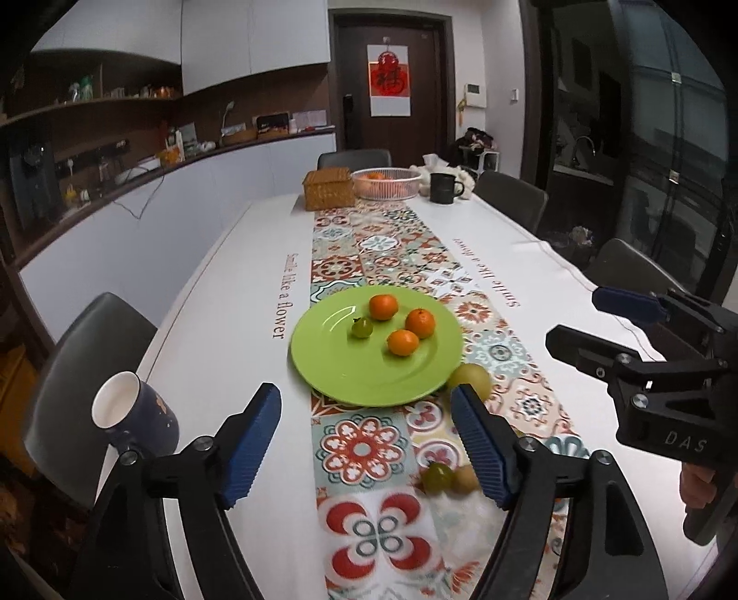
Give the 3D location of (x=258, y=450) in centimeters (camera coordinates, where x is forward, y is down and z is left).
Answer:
(9.2, 5.1, 4.0)

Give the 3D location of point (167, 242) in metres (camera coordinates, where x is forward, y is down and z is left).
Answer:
(1.100, -0.348, 0.959)

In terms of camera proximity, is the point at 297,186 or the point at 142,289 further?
the point at 297,186

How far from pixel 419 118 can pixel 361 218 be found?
186.3 centimetres

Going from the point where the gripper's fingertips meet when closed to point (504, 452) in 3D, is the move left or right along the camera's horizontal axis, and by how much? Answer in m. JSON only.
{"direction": "right", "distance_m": 0.043}

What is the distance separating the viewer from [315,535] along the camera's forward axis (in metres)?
0.19

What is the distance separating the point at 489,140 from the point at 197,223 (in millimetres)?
2144

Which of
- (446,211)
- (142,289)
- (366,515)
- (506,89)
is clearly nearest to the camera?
(366,515)

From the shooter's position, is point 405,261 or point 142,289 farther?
point 142,289

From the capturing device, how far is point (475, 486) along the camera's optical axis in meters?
0.20

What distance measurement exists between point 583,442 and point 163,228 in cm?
157.0

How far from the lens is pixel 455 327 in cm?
36.3

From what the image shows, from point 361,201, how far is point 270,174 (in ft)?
3.70

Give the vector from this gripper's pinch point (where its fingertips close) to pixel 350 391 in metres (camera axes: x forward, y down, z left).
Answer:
(0.168, 0.049, 0.016)

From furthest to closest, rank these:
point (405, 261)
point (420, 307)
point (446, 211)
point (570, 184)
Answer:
point (570, 184)
point (446, 211)
point (405, 261)
point (420, 307)

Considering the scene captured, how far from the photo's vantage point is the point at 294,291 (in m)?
0.49

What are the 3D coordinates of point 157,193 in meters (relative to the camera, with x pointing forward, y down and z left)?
(0.983, -0.567, 0.982)

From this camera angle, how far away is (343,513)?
0.21m

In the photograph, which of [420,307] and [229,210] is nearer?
[420,307]

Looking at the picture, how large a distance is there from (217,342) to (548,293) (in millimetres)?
579

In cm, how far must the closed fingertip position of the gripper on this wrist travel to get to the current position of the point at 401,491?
16.1

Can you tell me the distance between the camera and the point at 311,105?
164.4 cm

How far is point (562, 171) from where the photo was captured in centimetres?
155.9

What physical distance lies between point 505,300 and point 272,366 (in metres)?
0.38

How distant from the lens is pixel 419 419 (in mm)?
284

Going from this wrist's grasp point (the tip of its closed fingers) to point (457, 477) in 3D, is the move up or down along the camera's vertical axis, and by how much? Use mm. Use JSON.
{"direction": "down", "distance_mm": 108}

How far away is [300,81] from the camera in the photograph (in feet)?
4.94
